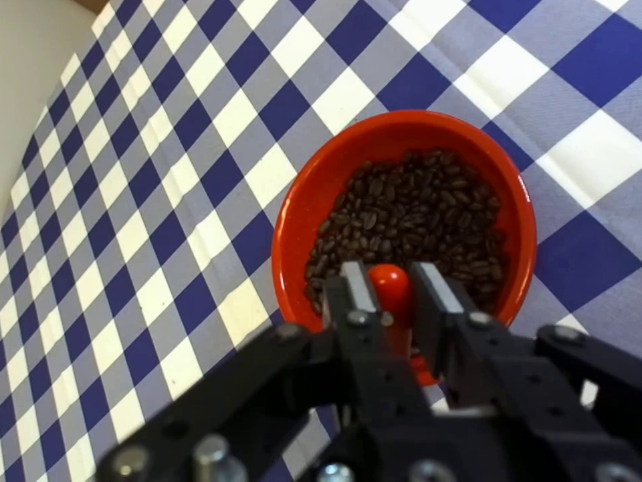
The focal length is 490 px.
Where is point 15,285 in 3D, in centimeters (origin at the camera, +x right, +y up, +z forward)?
(-41.8, -6.1, 65.0)

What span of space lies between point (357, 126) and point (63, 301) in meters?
0.446

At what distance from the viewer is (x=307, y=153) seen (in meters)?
0.407

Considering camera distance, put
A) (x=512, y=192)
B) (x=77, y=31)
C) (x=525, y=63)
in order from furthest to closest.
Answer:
(x=77, y=31), (x=525, y=63), (x=512, y=192)

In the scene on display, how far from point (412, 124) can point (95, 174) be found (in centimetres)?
44.2

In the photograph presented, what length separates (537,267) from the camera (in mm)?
294

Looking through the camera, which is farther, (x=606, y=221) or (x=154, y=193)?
(x=154, y=193)

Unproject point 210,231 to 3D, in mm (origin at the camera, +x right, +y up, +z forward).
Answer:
(-104, 9, 454)

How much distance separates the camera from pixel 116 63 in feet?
2.000

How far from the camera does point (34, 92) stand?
3.362 ft

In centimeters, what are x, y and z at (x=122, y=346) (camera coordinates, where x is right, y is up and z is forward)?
(-20.4, -10.8, 49.5)

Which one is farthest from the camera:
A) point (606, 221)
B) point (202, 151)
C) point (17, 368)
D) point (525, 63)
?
point (17, 368)

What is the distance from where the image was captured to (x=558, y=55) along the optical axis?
12.22 inches

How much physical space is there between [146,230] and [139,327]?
0.101 metres

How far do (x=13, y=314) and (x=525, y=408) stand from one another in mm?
708

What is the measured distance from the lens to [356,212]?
1.124ft

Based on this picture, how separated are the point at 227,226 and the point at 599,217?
0.949 feet

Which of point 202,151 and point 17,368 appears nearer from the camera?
point 202,151

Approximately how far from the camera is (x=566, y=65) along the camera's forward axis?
1.005 feet

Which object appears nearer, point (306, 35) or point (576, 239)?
point (576, 239)

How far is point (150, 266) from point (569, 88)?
1.292 ft

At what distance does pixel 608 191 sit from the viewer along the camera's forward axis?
281mm

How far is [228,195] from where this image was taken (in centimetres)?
45.1
